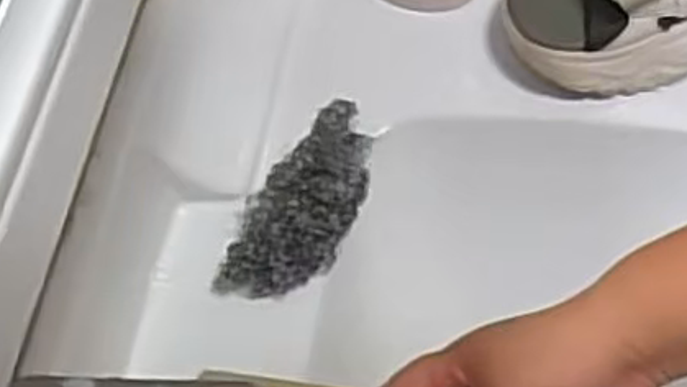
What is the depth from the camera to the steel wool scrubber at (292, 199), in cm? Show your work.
Opposite edges: (354, 103), (252, 300)
True span across the view ≈ 11.9 cm
Span in the image = √((354 - 252)² + (300 - 103)²) = 222 px
Focal length ≈ 1060 px
Depth = focal length · true span / span in the image = 1060 · 11.9 / 222 = 56.8 cm
